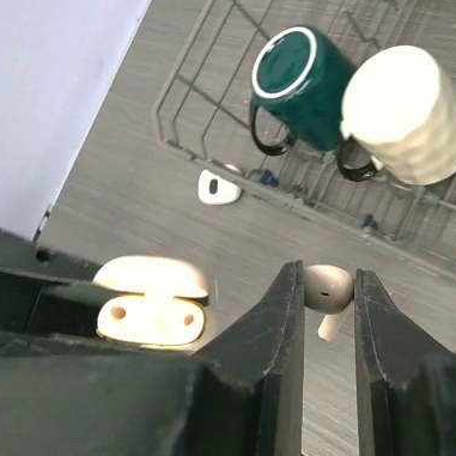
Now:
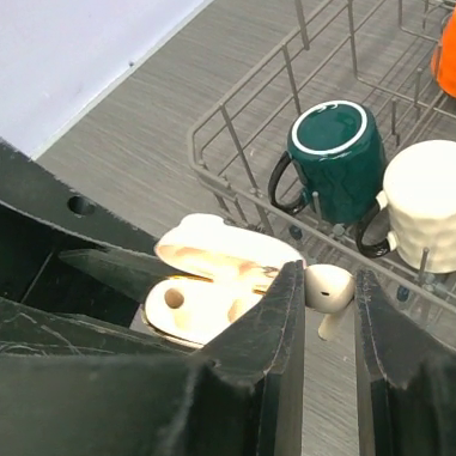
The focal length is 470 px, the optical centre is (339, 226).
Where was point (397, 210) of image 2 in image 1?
[358, 138]
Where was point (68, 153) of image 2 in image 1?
[105, 132]
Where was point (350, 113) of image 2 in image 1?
[299, 41]
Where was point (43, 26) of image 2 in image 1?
[44, 17]
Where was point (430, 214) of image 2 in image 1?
[387, 138]
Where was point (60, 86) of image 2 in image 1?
[83, 67]
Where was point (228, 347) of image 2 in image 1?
on the gripper
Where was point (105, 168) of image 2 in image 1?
[135, 137]
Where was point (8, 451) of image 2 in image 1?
on the gripper
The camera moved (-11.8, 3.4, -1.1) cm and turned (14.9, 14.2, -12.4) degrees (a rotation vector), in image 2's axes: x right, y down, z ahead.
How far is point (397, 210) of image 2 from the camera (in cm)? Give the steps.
Match in image 1: (358, 138)
Lens distortion: small
With the camera's turn undone = (358, 138) rotated by (-14.9, -14.2, 12.4) degrees = (246, 254)
Parallax in x = 246 - 397 = -151 px
Pixels from centre = 246 - 339 = -93 px
Depth = (focal length * move right - pixels from centre * move ahead) / parallax = (470 * (-11.8) - (-93) * (-1.1)) / (-151) = (-5546 - 102.3) / (-151) = -5648.3 / (-151) = 37.4 cm
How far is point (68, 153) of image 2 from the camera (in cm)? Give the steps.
Match in image 1: (105, 132)
Lens distortion: small
With the camera's turn undone = (105, 132) rotated by (-14.9, -14.2, 12.4) degrees = (-34, 182)
Parallax in x = -34 - 68 = -102 px
Pixels from centre = -34 - 339 = -373 px
Depth = (focal length * move right - pixels from centre * move ahead) / parallax = (470 * (-11.8) - (-373) * (-1.1)) / (-102) = (-5546 - 410.3) / (-102) = -5956.3 / (-102) = 58.4 cm
